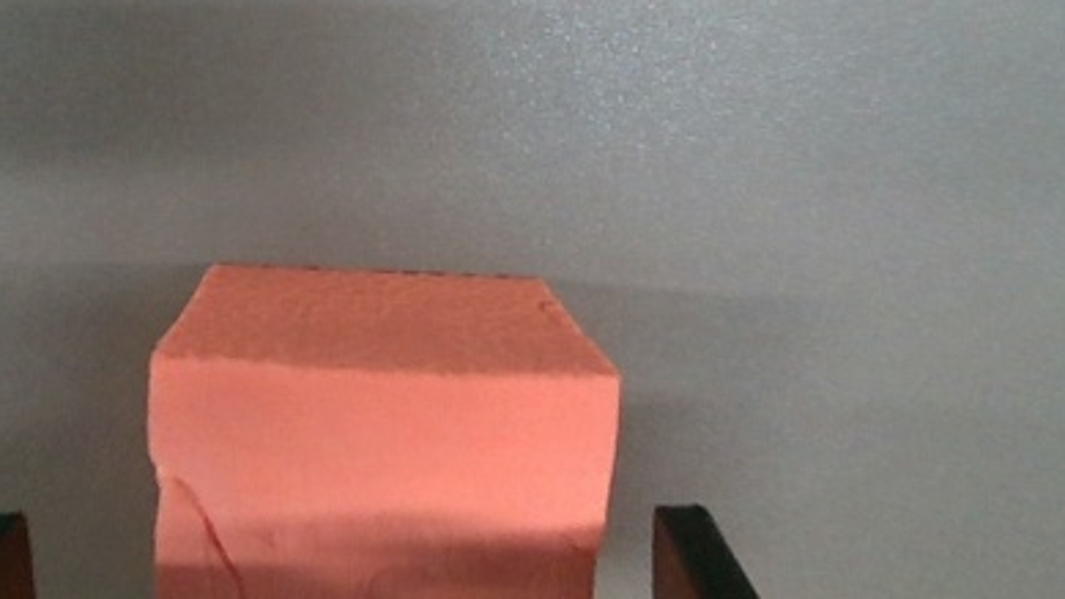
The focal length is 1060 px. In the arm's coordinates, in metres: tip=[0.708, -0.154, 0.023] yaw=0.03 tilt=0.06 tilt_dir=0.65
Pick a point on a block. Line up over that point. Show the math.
Block: pixel (379, 562)
Spot straight below the gripper: (347, 550)
Error right in the image ≈ 0.004 m
Error up in the image ≈ 0.011 m
Image right, in the arm's axes = (cos(yaw), sin(yaw)) = (cos(0.03), sin(0.03)) = (1.000, 0.030)
Image up, in the arm's axes = (-sin(yaw), cos(yaw)) = (-0.030, 1.000)
Move = error right * image right + error up * image up = 0.004 * (1.000, 0.030) + 0.011 * (-0.030, 1.000) = (0.004, 0.011) m
Target = tip + move = (0.708, -0.154) + (0.004, 0.011) = (0.712, -0.143) m
Distance to move = sqrt(0.004^2 + 0.011^2) = 0.012 m
Lined up before moving (within 0.02 m)? 0.012 < 0.02, so yes
